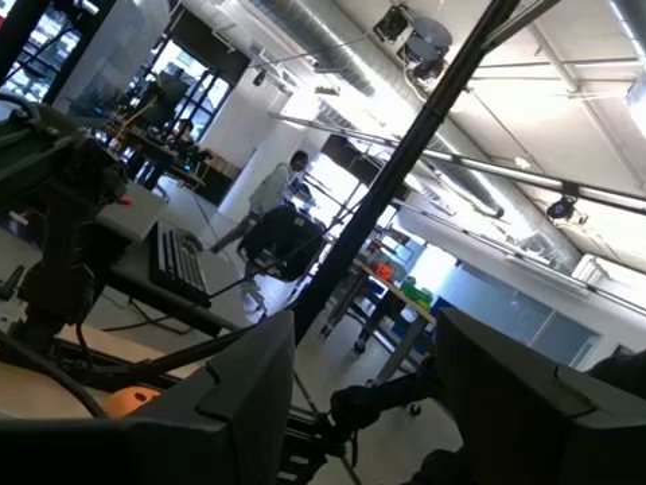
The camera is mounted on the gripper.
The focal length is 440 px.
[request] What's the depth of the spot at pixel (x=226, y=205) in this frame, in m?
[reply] 5.417 metres.
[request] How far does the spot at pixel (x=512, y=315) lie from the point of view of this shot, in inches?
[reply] 214.6 inches.
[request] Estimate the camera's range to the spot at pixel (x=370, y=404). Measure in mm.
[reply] 904 millimetres.
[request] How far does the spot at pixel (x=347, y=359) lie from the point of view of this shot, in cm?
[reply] 468.7 centimetres.
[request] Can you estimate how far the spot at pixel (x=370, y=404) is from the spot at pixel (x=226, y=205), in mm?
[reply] 4762 millimetres.
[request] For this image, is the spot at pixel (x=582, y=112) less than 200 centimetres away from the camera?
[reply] No.
